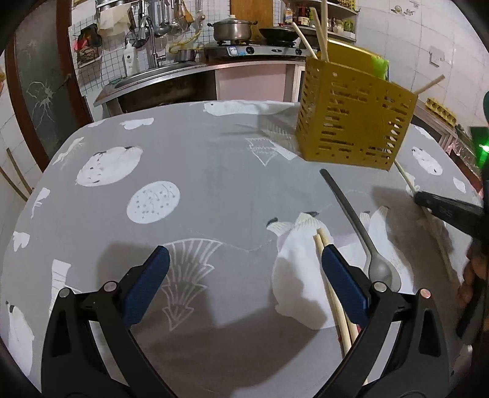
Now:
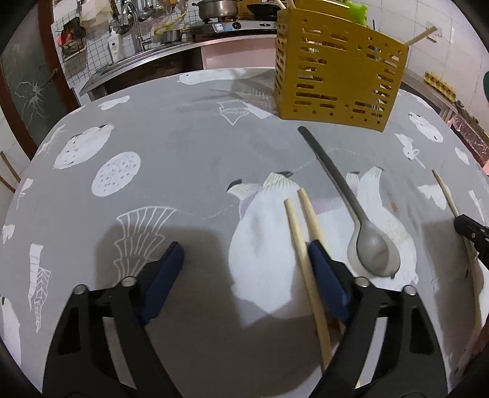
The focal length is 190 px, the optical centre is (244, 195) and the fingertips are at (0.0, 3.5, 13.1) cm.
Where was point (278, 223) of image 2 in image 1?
[309, 255]
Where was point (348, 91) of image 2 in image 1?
[363, 137]
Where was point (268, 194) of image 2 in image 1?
[299, 231]
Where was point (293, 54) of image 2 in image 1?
[321, 105]
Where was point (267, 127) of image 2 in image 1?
[294, 169]
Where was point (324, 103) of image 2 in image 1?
[342, 147]
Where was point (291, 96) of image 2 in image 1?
[315, 141]
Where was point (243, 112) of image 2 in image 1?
[272, 152]
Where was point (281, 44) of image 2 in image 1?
[310, 92]
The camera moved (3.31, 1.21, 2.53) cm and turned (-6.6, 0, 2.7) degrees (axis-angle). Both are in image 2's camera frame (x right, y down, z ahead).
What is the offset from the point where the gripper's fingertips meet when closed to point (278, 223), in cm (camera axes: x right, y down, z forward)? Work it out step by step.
Match in image 1: (309, 255)
Lens distortion: too large to triangulate
Estimated depth ≈ 12.5 cm
Right of the camera = (x − centre x) × depth / focal length = (278 − 244) × 12.5 / 190 = 2.2 cm
Down from the camera = (y − centre y) × depth / focal length = (223 − 195) × 12.5 / 190 = 1.8 cm
From the fingertips = (right, down, depth) − fingertips = (2.2, 1.8, 12.5) − (0.0, 3.5, 13.1) = (2.2, -1.7, -0.6) cm
Between the fingers? maybe
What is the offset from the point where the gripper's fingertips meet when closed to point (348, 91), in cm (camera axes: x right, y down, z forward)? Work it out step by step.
Match in image 1: (363, 137)
Lens distortion: too large to triangulate
Estimated depth ≈ 16.5 cm
Right of the camera ≈ 11.6 cm
Down from the camera ≈ -11.6 cm
From the fingertips = (right, down, depth) − fingertips = (11.6, -11.6, 16.5) − (0.0, 3.5, 13.1) = (11.6, -15.1, 3.4) cm
Between the fingers? no
